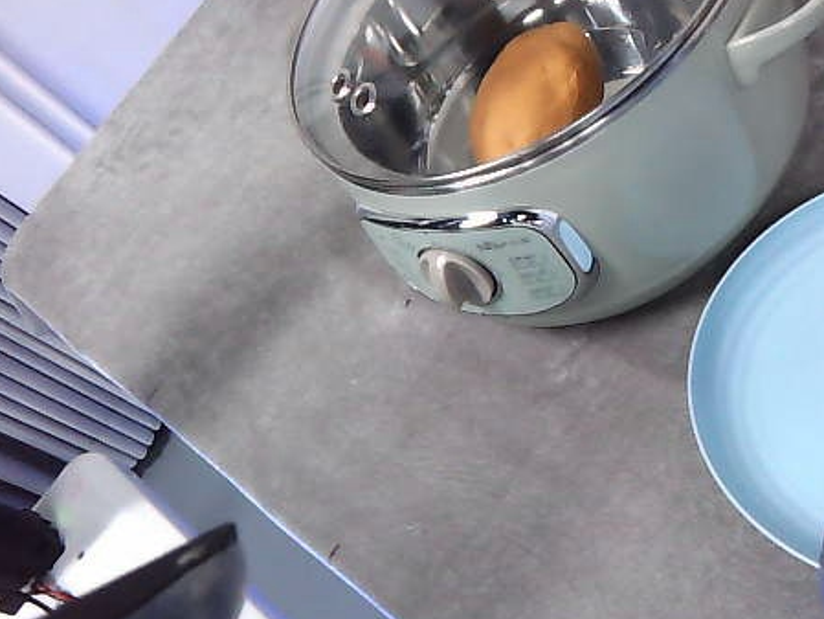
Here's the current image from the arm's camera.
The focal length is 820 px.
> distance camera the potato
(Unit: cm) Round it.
40 centimetres
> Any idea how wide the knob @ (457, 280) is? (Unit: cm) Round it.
4 centimetres
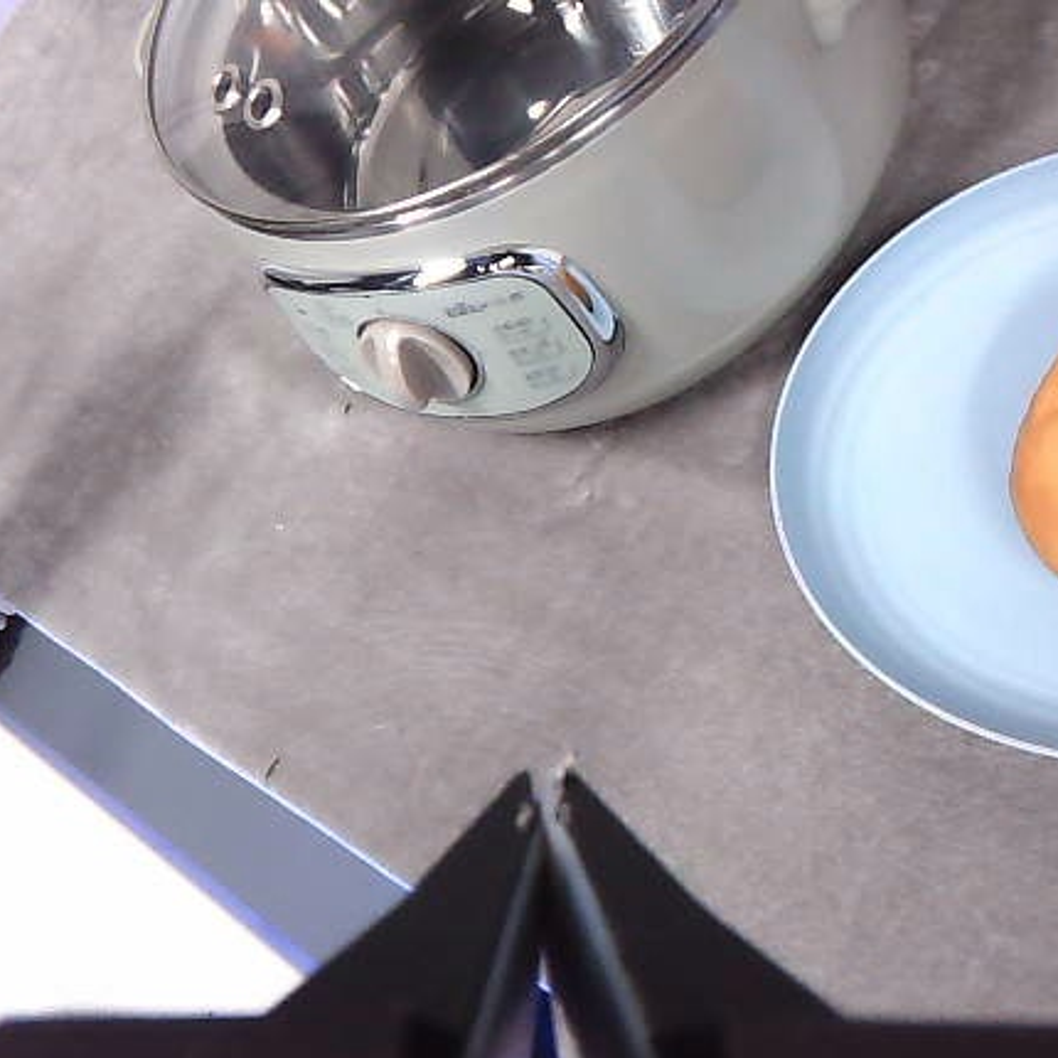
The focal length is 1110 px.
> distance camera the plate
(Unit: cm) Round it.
37 centimetres
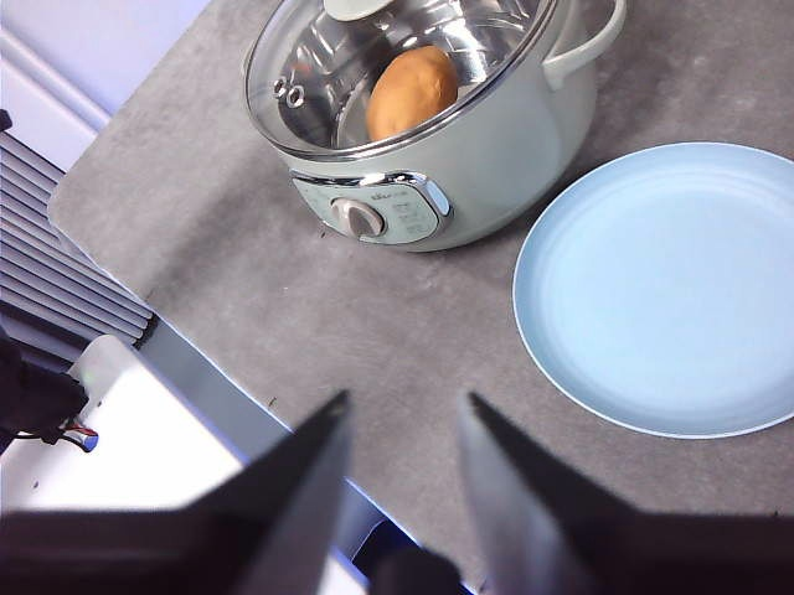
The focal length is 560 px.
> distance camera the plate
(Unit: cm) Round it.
37 centimetres
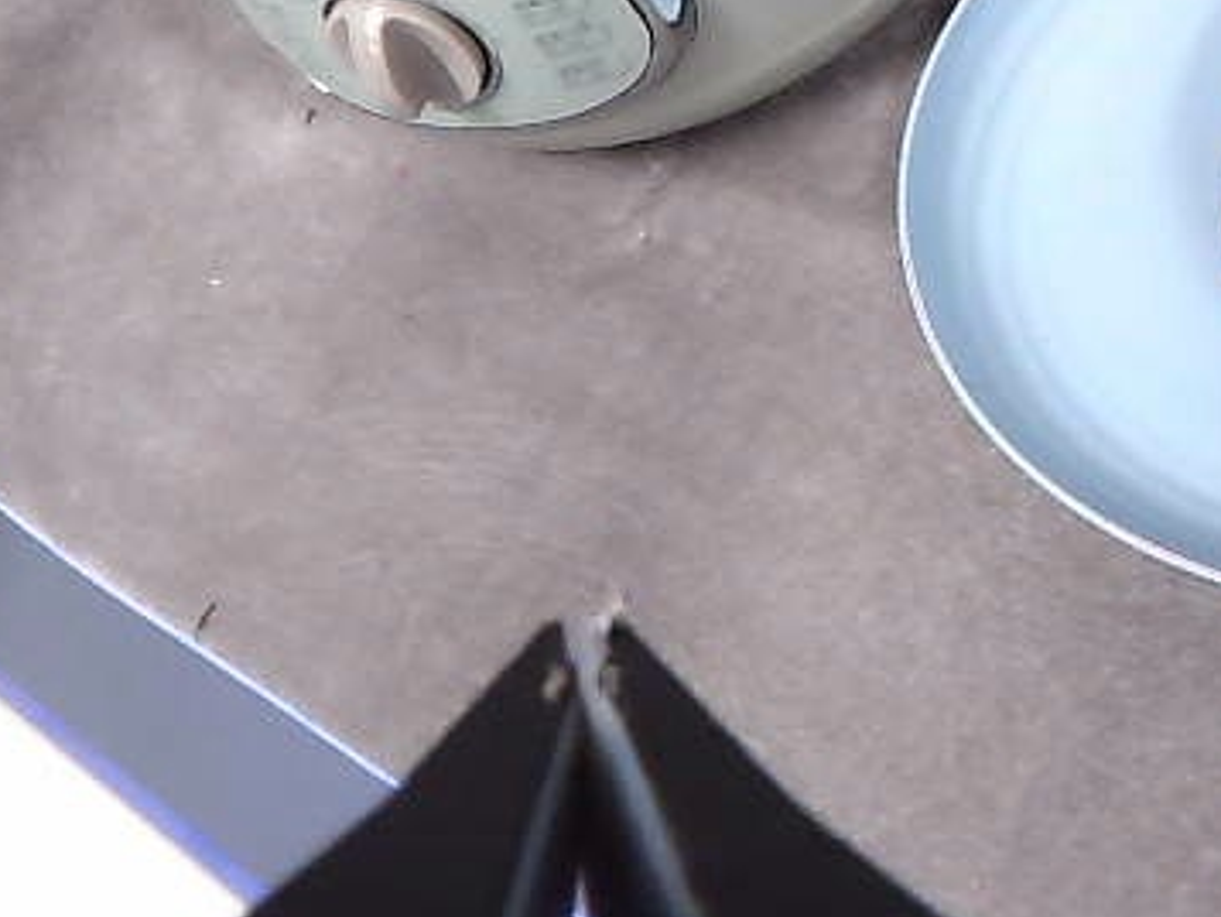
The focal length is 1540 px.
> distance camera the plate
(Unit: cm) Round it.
37 centimetres
